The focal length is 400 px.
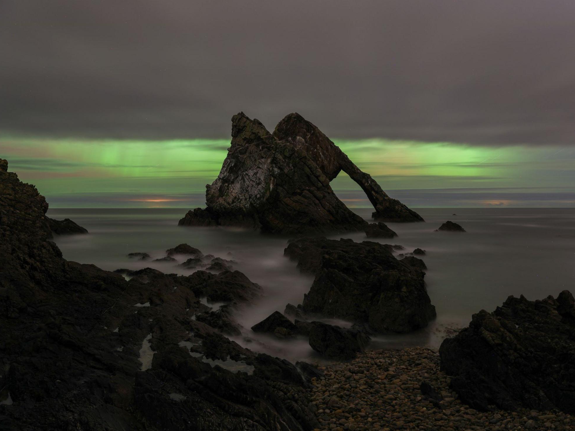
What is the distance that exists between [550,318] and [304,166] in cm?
3282

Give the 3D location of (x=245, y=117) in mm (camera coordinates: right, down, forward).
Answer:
(-4805, -11161, 45220)

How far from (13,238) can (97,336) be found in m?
3.93

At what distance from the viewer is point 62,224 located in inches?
1372

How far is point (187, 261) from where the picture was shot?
19.8 m

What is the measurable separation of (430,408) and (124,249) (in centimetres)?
2693

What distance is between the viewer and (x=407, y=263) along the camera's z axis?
1795 centimetres

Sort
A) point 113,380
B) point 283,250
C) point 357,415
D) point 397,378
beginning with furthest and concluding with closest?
1. point 283,250
2. point 397,378
3. point 357,415
4. point 113,380

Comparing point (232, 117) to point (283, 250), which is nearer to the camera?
point (283, 250)

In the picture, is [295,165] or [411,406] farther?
[295,165]

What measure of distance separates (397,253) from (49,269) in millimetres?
20012

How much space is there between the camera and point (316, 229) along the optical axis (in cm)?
3847

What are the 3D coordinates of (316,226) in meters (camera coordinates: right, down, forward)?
(2.81, 1.11, 38.72)

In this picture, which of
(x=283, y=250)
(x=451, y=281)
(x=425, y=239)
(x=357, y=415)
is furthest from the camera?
(x=425, y=239)

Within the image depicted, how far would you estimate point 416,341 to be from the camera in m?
10.6

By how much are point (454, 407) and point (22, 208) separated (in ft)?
35.1

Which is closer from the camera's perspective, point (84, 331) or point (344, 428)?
point (344, 428)

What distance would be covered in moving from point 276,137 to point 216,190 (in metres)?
10.0

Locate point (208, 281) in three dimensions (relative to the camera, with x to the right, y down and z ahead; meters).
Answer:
(-2.79, 2.32, 14.07)

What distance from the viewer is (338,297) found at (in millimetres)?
12091

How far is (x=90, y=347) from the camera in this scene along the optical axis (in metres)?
6.05

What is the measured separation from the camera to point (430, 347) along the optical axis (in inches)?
401

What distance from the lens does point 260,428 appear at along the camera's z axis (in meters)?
5.06
